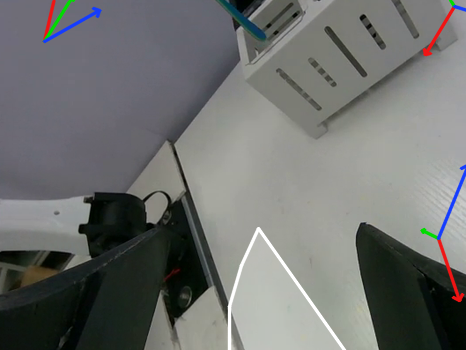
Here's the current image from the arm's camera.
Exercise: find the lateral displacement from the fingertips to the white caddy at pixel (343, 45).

7.5 centimeters right

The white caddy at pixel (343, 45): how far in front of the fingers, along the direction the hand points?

Approx. 24.7 centimeters

